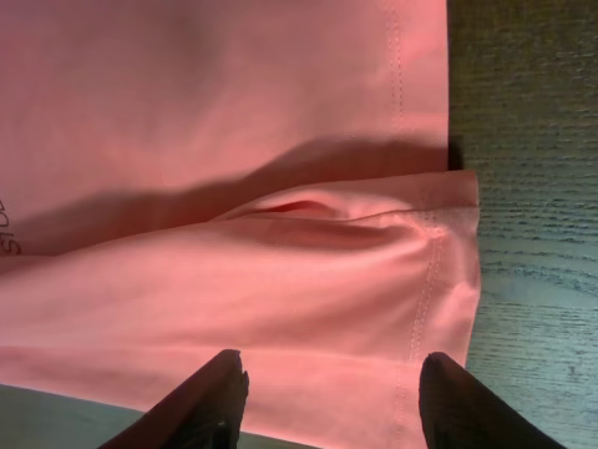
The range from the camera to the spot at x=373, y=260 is 14.0 cm.
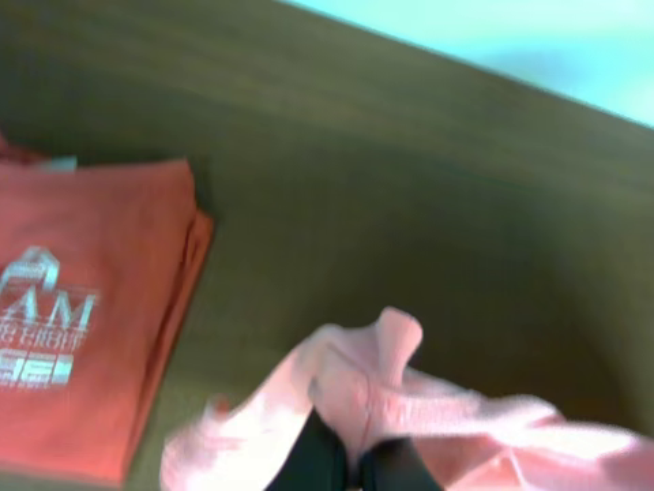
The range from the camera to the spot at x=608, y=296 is 53.0 cm.
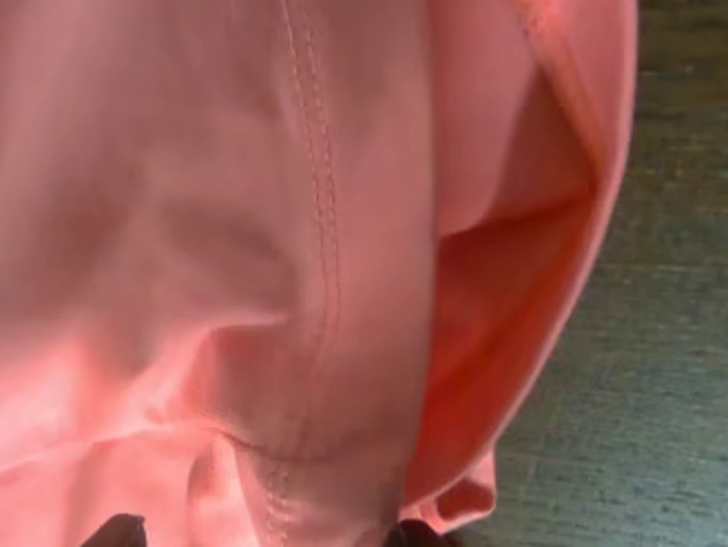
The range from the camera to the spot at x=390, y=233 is 10.4 cm.
